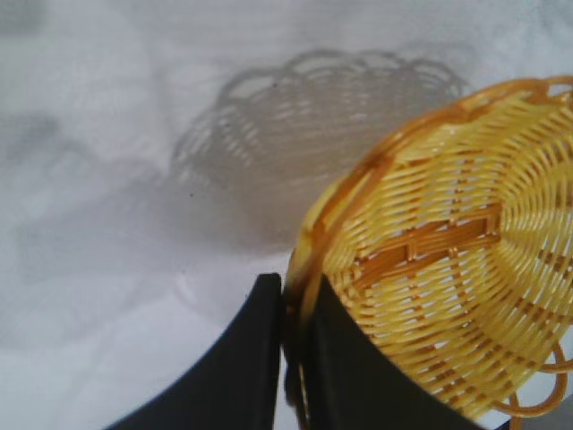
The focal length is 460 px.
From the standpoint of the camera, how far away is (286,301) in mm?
104

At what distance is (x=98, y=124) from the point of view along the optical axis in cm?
14.6

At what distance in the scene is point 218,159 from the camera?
0.559ft

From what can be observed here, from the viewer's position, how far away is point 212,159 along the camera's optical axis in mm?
169

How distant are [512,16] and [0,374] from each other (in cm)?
25.7

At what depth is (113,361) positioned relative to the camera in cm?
16.7

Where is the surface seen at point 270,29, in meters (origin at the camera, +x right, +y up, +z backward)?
(-0.008, 0.062, -0.167)

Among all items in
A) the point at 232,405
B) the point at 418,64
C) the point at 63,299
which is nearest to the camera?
the point at 232,405

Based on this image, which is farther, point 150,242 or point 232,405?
point 150,242

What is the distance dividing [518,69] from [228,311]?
0.612ft

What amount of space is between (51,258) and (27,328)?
0.93 inches

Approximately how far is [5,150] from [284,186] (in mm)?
96

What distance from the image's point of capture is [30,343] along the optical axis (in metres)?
0.150

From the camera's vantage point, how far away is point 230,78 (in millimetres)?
165

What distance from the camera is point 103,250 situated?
0.511 feet

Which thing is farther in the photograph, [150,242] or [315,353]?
[150,242]

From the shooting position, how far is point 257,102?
17.2 cm

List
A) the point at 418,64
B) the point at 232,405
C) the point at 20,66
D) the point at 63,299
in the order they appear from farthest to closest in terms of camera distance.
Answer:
the point at 418,64
the point at 63,299
the point at 20,66
the point at 232,405

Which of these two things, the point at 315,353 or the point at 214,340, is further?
the point at 214,340

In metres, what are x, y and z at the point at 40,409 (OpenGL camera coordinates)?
(-0.084, -0.069, -0.157)

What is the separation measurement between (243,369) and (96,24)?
114 millimetres

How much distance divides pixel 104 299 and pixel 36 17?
0.090 metres

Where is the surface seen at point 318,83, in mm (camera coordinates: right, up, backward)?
(10, 46, -180)
